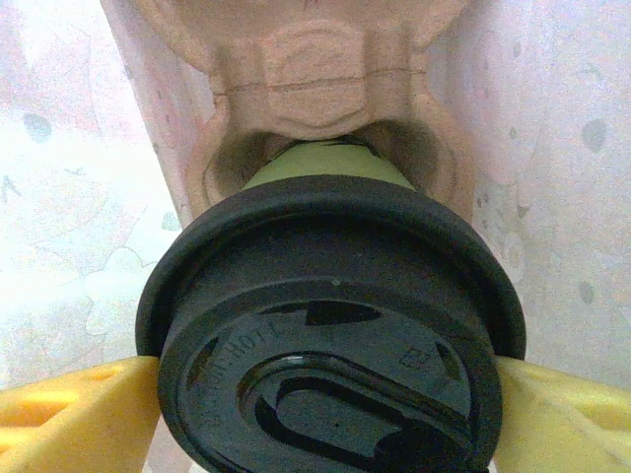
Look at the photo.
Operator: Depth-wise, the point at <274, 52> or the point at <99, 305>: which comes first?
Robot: the point at <274, 52>
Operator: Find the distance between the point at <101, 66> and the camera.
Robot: 16.9 centimeters
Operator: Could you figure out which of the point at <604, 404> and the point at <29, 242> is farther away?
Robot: the point at <29, 242>
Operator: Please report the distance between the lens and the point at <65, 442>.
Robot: 6.1 centimeters
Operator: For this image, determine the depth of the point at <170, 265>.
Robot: 8.5 centimeters
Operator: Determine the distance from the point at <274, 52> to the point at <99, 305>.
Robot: 19.3 centimeters
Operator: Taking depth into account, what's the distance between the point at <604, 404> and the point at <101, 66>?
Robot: 20.7 centimeters
